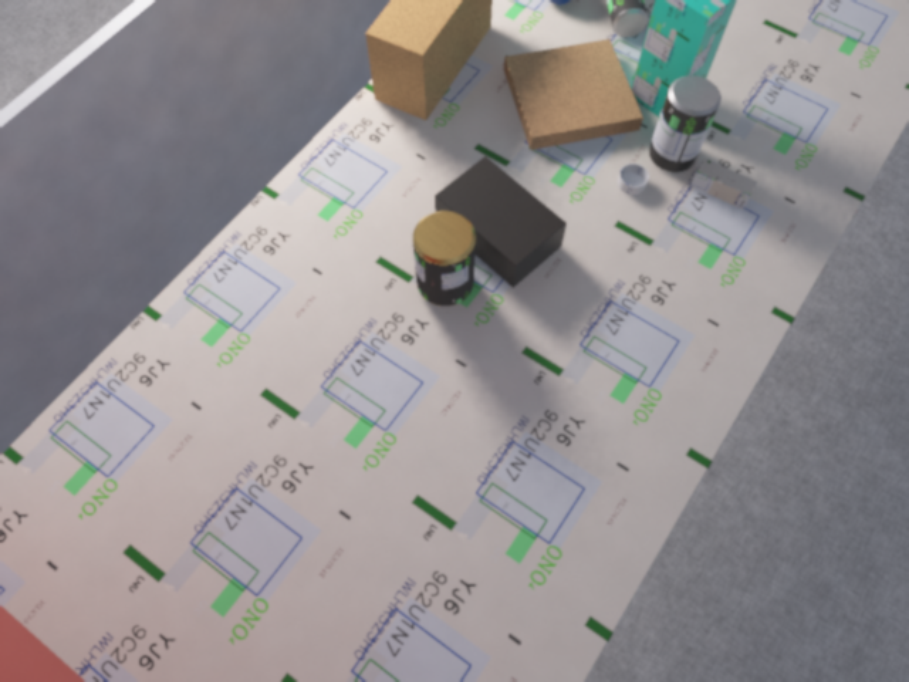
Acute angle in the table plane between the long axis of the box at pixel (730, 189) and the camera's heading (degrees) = 59
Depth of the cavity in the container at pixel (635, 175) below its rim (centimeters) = 2
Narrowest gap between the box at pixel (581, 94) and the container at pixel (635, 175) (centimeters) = 7
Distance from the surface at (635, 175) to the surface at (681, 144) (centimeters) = 8
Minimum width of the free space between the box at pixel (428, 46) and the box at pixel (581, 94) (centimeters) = 6
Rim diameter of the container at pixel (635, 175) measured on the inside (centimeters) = 4
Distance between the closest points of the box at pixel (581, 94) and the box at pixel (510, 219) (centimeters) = 8
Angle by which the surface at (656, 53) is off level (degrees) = 90
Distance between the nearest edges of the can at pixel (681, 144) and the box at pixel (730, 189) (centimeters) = 1
